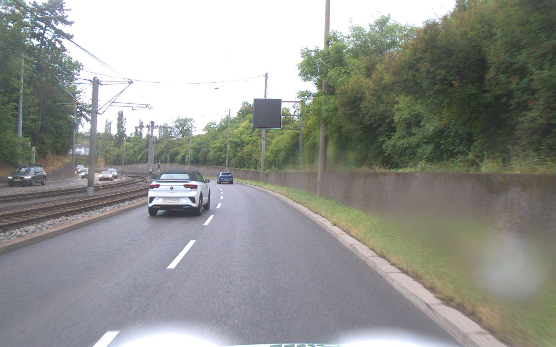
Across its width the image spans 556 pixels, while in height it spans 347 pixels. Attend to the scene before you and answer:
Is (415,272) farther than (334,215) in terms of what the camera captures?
No

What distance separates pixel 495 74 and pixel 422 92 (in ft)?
7.15

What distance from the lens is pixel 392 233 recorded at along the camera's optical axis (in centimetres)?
900

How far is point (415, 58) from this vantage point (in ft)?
32.6

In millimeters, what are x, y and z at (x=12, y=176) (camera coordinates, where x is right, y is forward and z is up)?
(-24106, 41680, -532)

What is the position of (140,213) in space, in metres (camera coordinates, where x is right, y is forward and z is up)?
(-5.16, 16.95, -1.48)

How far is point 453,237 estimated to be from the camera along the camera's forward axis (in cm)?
826

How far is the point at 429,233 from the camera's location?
9070 mm

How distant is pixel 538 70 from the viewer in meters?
7.90

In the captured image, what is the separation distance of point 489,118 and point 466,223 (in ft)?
14.9

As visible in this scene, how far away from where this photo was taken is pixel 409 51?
1019 centimetres

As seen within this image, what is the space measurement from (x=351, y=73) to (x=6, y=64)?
35525mm

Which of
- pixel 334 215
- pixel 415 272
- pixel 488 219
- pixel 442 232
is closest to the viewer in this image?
pixel 415 272

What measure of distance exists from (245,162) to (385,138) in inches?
2472

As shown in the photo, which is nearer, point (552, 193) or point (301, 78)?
point (552, 193)

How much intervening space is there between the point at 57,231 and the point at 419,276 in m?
8.56

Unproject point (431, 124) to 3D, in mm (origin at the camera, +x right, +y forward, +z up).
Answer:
(4079, 12840, 1206)

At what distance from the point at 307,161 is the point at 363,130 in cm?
1753

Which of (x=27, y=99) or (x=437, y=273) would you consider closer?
(x=437, y=273)

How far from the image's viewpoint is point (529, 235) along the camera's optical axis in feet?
19.8

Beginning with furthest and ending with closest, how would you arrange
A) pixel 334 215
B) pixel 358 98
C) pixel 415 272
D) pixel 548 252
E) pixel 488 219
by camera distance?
1. pixel 358 98
2. pixel 334 215
3. pixel 488 219
4. pixel 415 272
5. pixel 548 252

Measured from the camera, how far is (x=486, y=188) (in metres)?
7.29

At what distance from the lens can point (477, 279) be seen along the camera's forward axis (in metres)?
5.62
